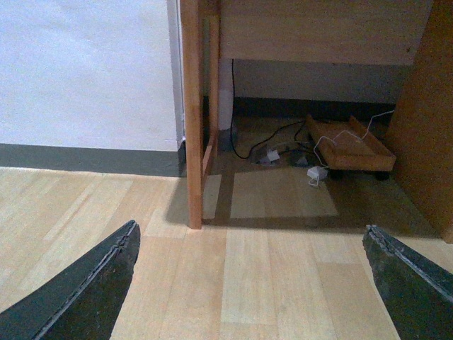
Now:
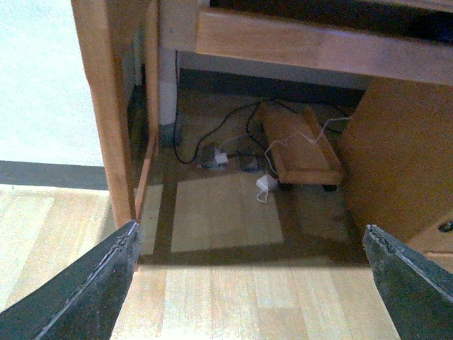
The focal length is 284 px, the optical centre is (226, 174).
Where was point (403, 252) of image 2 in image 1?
on the gripper
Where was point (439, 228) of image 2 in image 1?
out of view
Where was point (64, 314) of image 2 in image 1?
on the gripper
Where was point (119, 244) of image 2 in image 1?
on the gripper
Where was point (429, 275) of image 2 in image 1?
on the gripper
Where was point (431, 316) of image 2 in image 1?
on the gripper
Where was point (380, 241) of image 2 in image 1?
on the gripper
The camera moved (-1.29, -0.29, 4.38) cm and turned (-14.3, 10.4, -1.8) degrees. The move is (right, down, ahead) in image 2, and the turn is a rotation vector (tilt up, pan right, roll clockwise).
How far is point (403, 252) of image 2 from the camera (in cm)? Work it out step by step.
Match in image 1: it moves with the camera, so can't triangulate
Estimated depth ≈ 8.3 cm
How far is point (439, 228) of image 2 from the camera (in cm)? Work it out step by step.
Match in image 1: out of view, so can't triangulate
Estimated depth ≈ 67.1 cm
